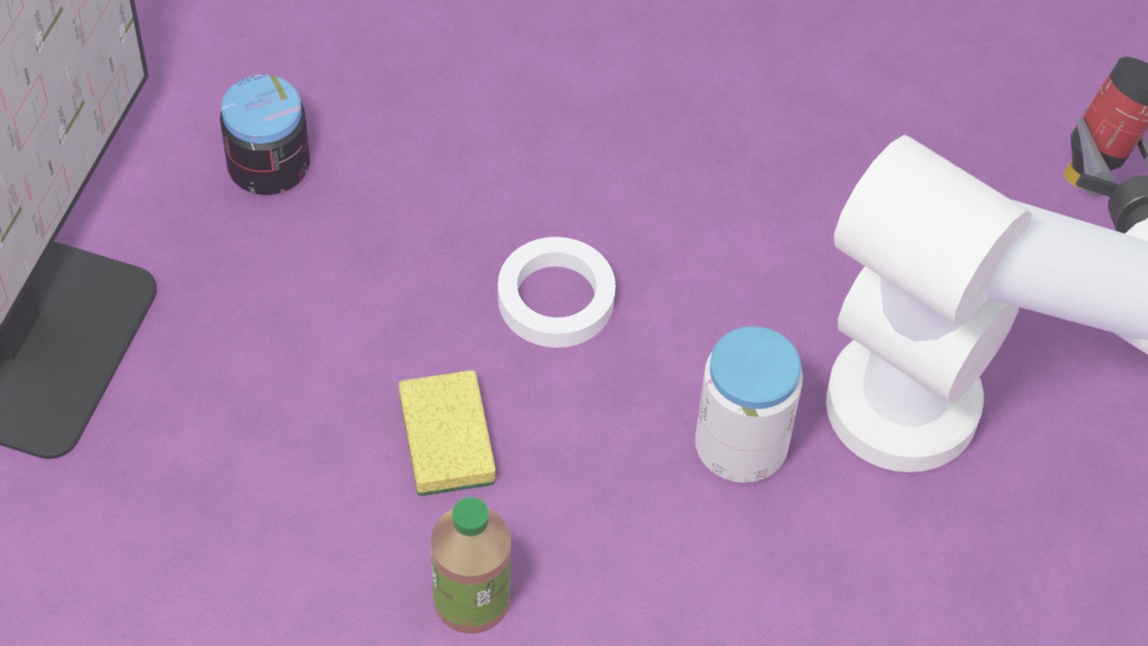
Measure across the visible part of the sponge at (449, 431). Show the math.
Real size ≈ 7.1 cm
Edges: (408, 440), (485, 425)
Size in the image = √((485 − 408)² + (440 − 425)²) = 78 px
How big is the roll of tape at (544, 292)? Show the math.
Real size ≈ 11.0 cm
Edges: (498, 292), (614, 292)
Size in the image = 614 − 498 = 116 px
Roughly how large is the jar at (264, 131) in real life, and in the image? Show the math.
Real size ≈ 11.6 cm
Edges: (256, 76), (273, 193)
Size in the image = √((273 − 256)² + (193 − 76)²) = 118 px
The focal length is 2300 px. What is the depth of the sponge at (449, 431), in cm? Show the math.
Distance from the camera = focal length × real size ÷ size in the image = 2300 × 7.1 ÷ 78 = 209.4 cm
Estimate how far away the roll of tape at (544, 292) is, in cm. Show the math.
Distance from the camera = focal length × real size ÷ size in the image = 2300 × 11.0 ÷ 116 = 218.1 cm
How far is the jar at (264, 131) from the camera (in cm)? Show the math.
Distance from the camera = focal length × real size ÷ size in the image = 2300 × 11.6 ÷ 118 = 226.1 cm
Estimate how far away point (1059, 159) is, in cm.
231.8
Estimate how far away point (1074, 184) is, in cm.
222.7
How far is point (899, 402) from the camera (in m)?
2.069
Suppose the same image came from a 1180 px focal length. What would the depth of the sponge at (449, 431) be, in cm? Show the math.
Distance from the camera = focal length × real size ÷ size in the image = 1180 × 7.1 ÷ 78 = 107.4 cm
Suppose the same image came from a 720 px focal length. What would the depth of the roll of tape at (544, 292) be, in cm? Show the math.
Distance from the camera = focal length × real size ÷ size in the image = 720 × 11.0 ÷ 116 = 68.3 cm
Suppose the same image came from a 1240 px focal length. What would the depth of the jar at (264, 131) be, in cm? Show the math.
Distance from the camera = focal length × real size ÷ size in the image = 1240 × 11.6 ÷ 118 = 121.9 cm
